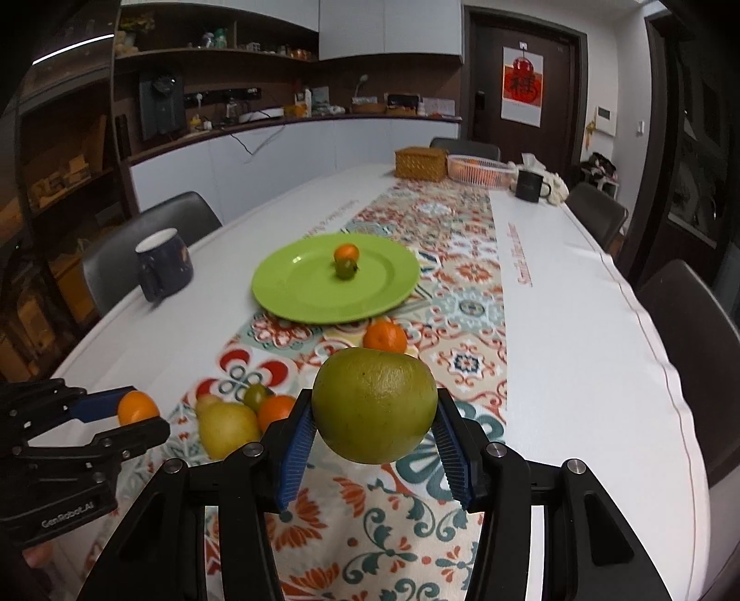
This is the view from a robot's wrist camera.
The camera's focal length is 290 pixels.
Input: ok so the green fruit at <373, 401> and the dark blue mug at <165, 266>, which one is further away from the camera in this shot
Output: dark blue mug
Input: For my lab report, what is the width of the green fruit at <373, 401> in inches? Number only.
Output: 1.7
